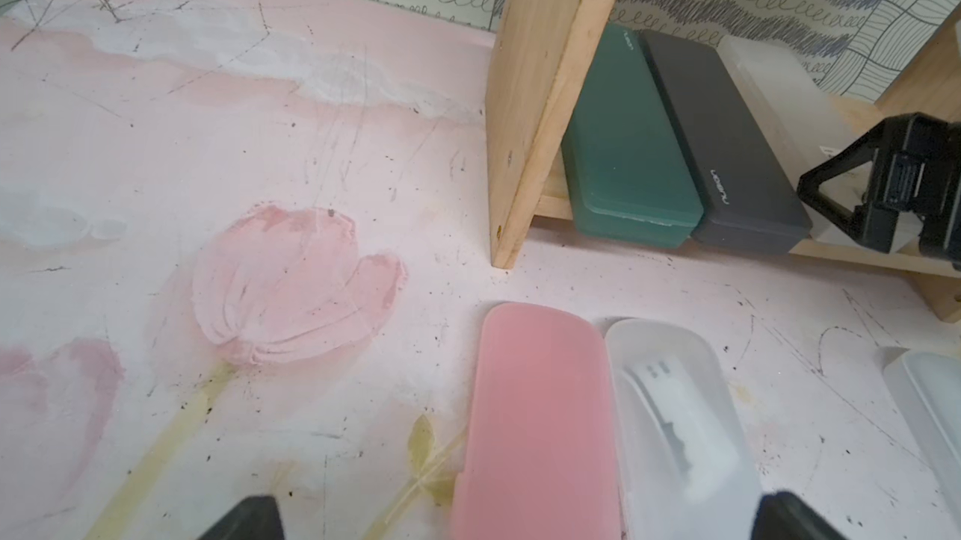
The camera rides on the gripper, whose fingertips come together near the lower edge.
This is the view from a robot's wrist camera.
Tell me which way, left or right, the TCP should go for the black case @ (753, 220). right
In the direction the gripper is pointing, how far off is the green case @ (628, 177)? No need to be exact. about 201mm
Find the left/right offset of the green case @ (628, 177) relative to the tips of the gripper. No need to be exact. right by 62mm
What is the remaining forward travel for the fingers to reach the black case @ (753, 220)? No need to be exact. about 196mm
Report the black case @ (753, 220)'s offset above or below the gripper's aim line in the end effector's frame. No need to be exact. down by 32mm
